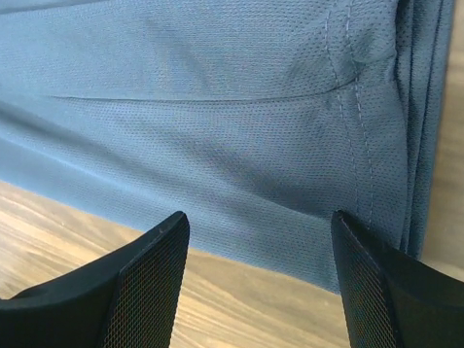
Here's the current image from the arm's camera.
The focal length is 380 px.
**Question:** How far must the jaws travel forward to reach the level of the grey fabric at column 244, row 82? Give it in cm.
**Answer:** Approximately 3.2 cm.

